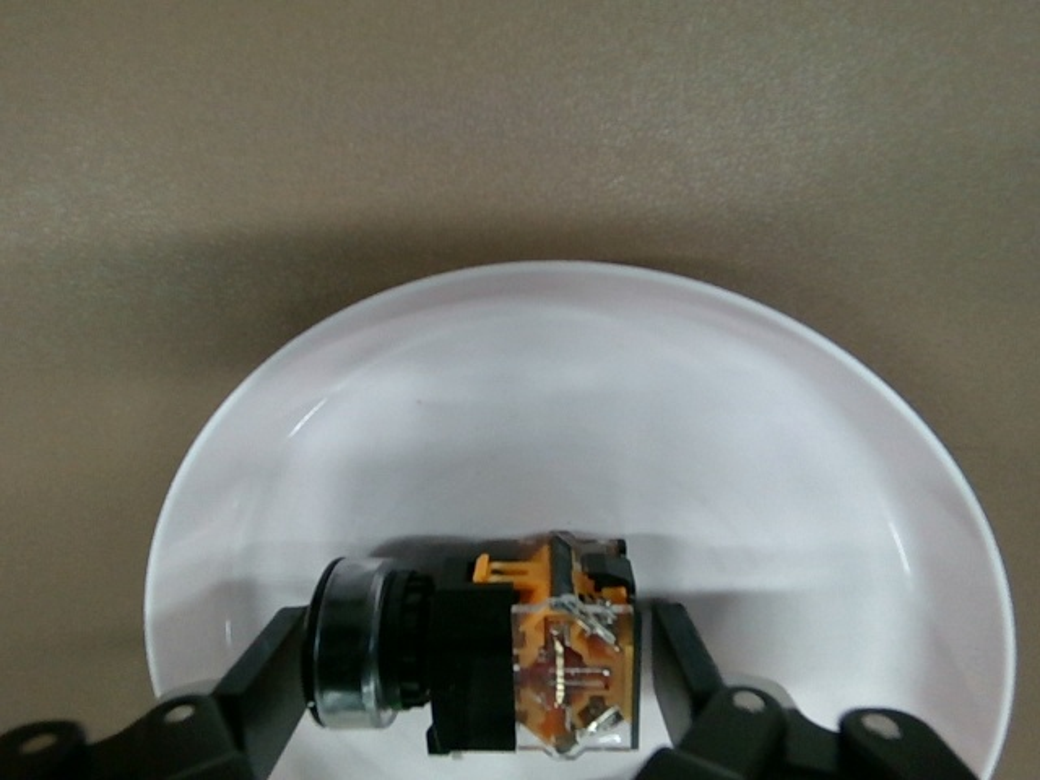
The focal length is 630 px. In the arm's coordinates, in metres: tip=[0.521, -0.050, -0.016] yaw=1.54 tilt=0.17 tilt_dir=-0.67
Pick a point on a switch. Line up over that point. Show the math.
Switch: pixel (488, 649)
Going straight down, the gripper lands at: (482, 621)
Offset right in the picture ≈ 0.007 m
Offset up in the picture ≈ 0.015 m (measured parallel to the ground, though from here the point appears below the landing spot)
Picture right, in the arm's axes = (cos(yaw), sin(yaw)) = (cos(1.54), sin(1.54)) = (0.031, 1.000)
Picture up, in the arm's axes = (-sin(yaw), cos(yaw)) = (-1.000, 0.031)
Move = offset right * picture right + offset up * picture up = 0.007 * (0.031, 1.000) + 0.015 * (-1.000, 0.031) = (-0.015, 0.007) m
New position = tip + move = (0.521, -0.050) + (-0.015, 0.007) = (0.506, -0.043) m
Length of the move = sqrt((-0.015)^2 + 0.007^2) = 0.017 m
Lined up before the move (within 0.02 m)? 0.017 < 0.02, so yes
